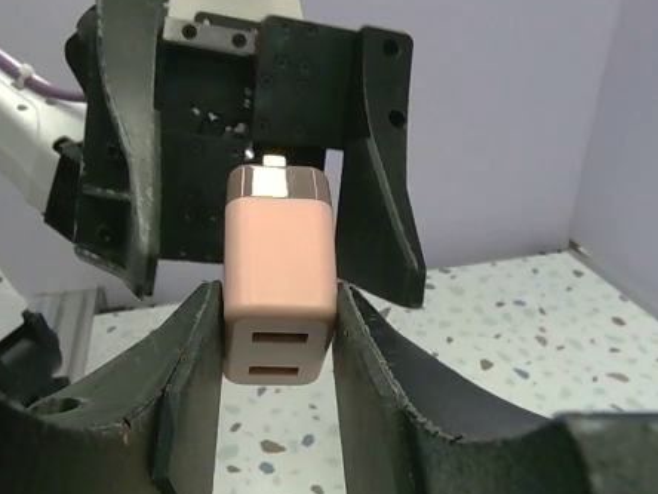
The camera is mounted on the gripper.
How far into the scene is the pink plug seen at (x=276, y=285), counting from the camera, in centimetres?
12.8 cm
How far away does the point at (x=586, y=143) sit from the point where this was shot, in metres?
0.900 m
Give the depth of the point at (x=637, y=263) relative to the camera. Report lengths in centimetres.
83.3 cm
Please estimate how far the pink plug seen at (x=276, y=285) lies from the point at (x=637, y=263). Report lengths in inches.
32.6 in
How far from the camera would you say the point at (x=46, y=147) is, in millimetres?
325 mm
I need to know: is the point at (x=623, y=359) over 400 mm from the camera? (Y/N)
Y
